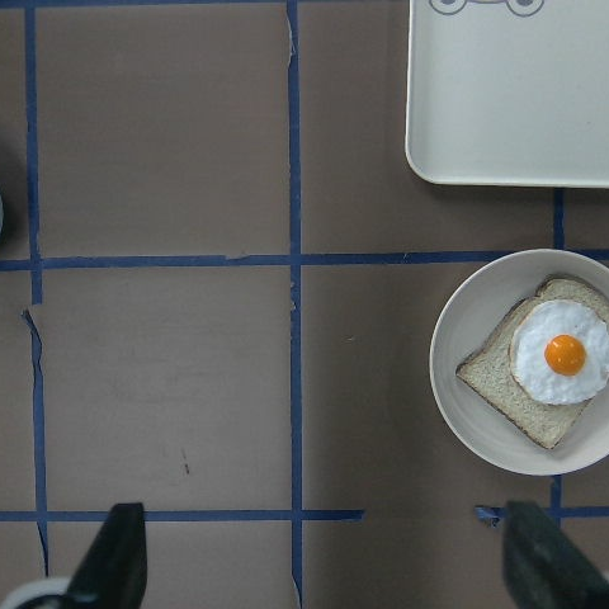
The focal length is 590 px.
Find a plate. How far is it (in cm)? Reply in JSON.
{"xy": [511, 278], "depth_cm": 52.5}
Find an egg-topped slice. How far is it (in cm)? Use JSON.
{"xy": [562, 348], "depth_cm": 50.7}
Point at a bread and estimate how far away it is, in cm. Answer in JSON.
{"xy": [544, 424], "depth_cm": 51.9}
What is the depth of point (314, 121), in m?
0.535
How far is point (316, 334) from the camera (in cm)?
54.2
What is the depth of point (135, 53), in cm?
53.5
